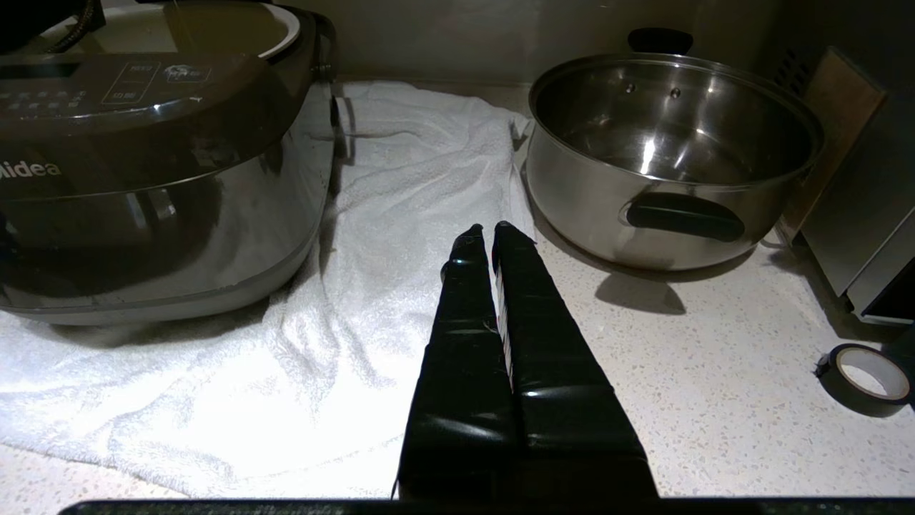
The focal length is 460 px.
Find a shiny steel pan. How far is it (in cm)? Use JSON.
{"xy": [672, 149], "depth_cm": 44.6}
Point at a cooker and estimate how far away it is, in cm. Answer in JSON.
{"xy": [158, 165], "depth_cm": 23.4}
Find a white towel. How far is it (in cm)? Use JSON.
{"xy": [400, 214], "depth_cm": 41.4}
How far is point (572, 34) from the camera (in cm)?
55.7
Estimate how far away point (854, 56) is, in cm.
32.8
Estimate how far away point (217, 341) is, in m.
0.325
